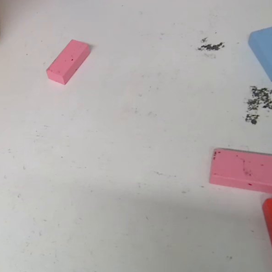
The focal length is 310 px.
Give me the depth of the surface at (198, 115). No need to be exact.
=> 37 cm
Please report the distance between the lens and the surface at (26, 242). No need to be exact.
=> 29 cm
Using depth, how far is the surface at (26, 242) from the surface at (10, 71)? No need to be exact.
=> 25 cm
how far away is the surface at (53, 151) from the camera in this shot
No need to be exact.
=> 35 cm
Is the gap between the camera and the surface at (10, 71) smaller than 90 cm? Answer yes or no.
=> yes
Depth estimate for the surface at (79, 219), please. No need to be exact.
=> 30 cm
